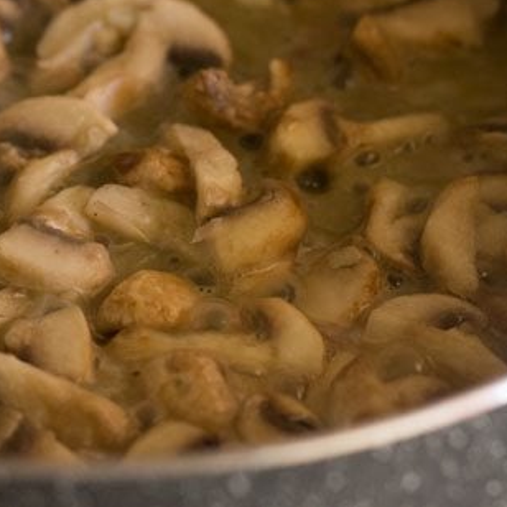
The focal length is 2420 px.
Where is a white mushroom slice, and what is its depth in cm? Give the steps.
Position in the image: (239, 349)
Edge pixels: (106, 348), (323, 343)
Size in the image = sqrt((323 - 106)^2 + (348 - 343)^2) = 217 px
Real size ≈ 4.0 cm
Distance from the camera = focal length * real size / size in the image = 2420 * 4.0 / 217 = 44.6 cm
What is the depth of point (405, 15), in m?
0.53
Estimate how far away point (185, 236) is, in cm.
47.7
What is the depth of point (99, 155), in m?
0.50
